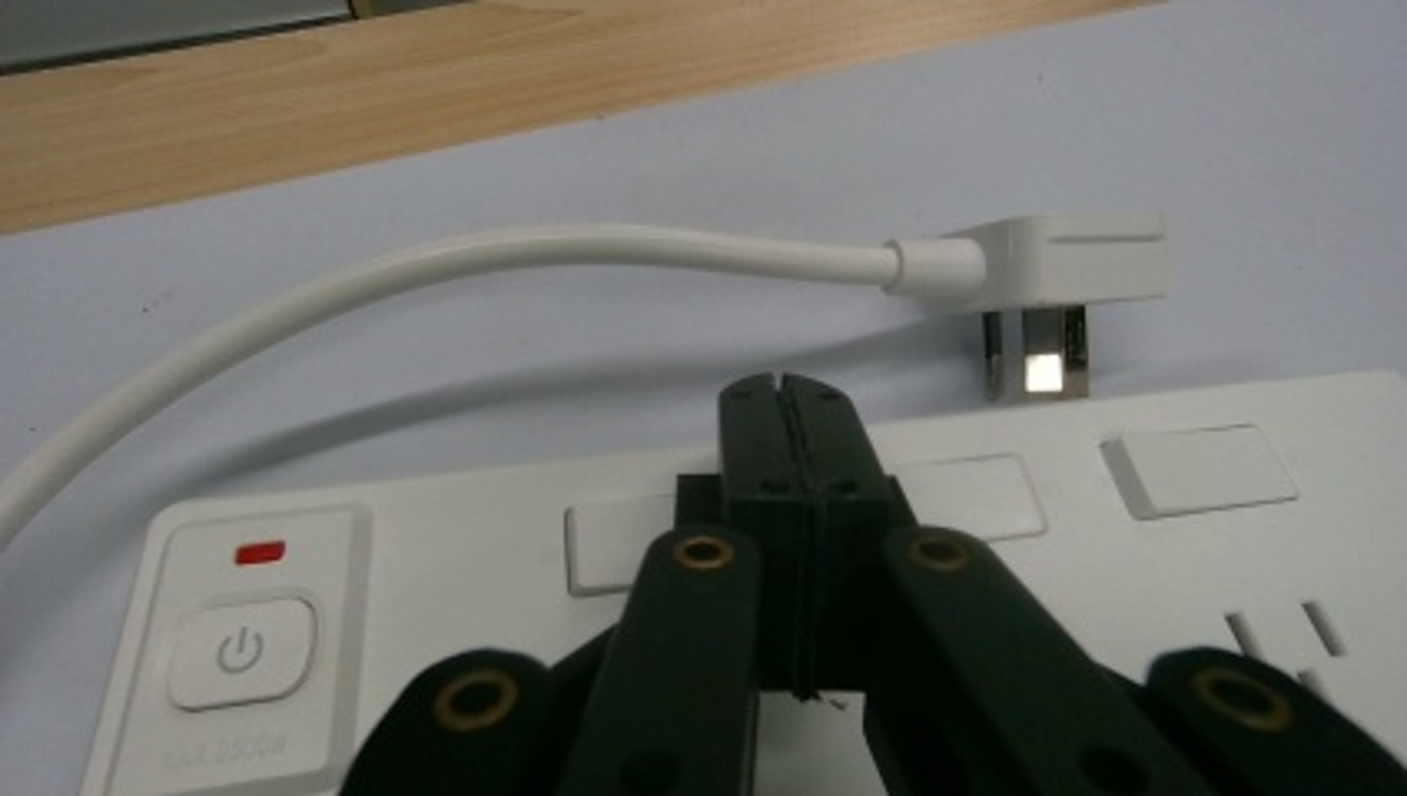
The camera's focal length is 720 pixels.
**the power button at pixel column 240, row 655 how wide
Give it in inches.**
0.7

